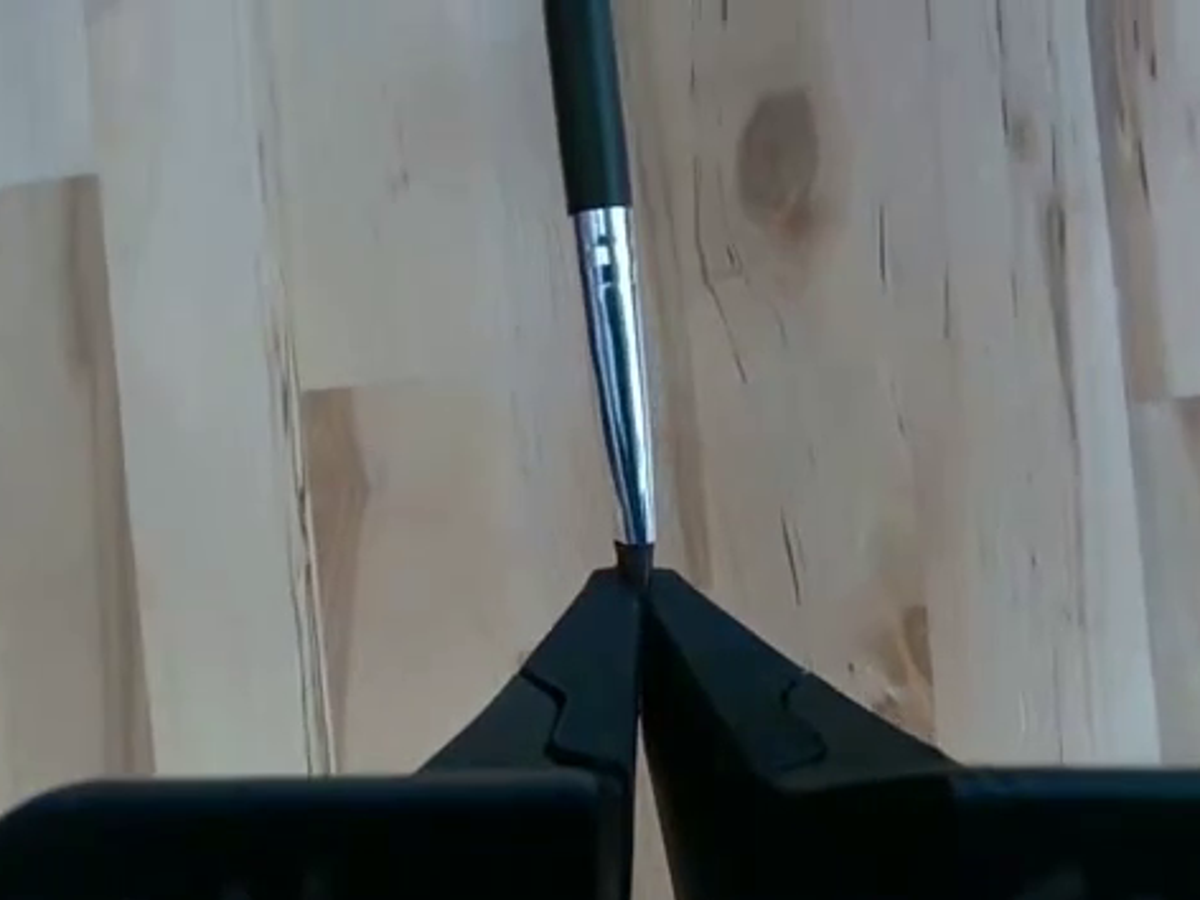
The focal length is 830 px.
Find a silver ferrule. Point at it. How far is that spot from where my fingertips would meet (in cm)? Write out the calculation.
Where the fingertips would meet: at (647, 597), depth ~ 10.9 cm
Silver ferrule: at (606, 232), depth ~ 10.0 cm
Forward = object depth - fingertip depth = 10.0 - 10.9 = -0.9 cm
Right of the fingertips ~ -0.6 cm
Down from the fingertips ~ -4.6 cm
Distance = sqrt(forward**2 + right**2 + down**2) = sqrt((-0.9)**2 + (-0.6)**2 + (-4.6)**2) = 4.7 cm
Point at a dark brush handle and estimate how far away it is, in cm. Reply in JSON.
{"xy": [578, 72], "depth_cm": 9.9}
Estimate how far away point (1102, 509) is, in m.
0.170
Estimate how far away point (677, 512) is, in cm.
17.9
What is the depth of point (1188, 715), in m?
0.169
